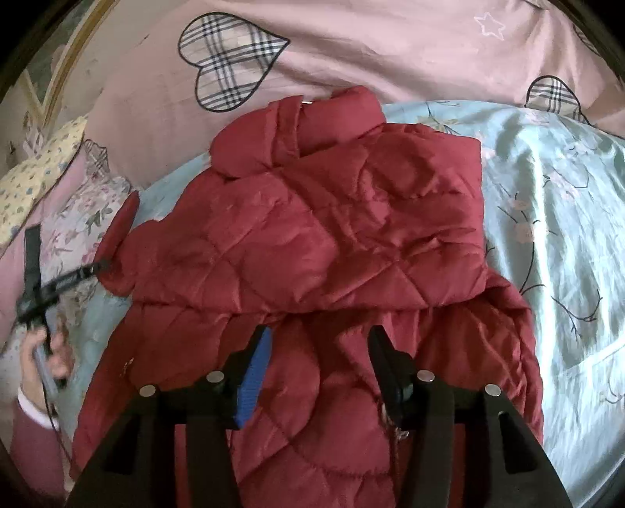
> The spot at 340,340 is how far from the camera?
Estimated at 0.15 meters.
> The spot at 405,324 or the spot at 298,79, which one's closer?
The spot at 405,324, it seems.
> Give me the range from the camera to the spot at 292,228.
The depth is 0.21 meters.
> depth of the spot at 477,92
Depth: 0.24 meters.
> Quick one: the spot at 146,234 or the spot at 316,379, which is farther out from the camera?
The spot at 146,234 sits farther back.
